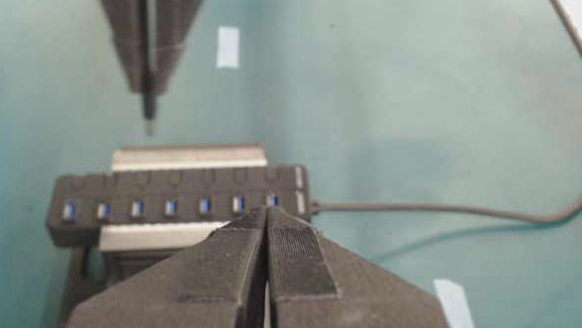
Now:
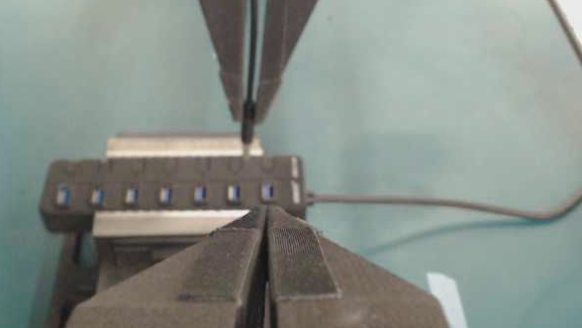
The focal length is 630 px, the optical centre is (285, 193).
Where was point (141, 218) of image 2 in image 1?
[147, 231]
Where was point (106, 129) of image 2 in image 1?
[111, 142]
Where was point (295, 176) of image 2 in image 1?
[299, 186]
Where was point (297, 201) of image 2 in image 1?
[302, 211]
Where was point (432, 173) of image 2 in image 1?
[437, 179]
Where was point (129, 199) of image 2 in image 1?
[134, 213]
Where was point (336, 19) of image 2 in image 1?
[337, 26]
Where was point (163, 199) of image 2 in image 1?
[169, 212]
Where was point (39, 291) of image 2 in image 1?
[47, 307]
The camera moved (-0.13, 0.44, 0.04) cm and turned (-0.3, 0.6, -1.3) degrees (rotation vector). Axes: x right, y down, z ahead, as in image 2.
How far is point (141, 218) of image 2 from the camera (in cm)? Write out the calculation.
Same point in image 1: (147, 231)
Lens distortion: small
Corrected for the turn = (147, 231) rotated by (0.3, -0.6, 1.3) degrees = (139, 225)
Disparity in y = 225 - 218 = 7 px, too small to triangulate
Depth ≈ 38.0 cm
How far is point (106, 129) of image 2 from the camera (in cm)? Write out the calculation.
Same point in image 1: (111, 142)
Lens distortion: small
Corrected for the turn = (111, 142) rotated by (0.3, -0.6, 1.3) degrees = (105, 134)
Disparity in y = 134 - 129 = 5 px, too small to triangulate
Depth ≈ 49.8 cm
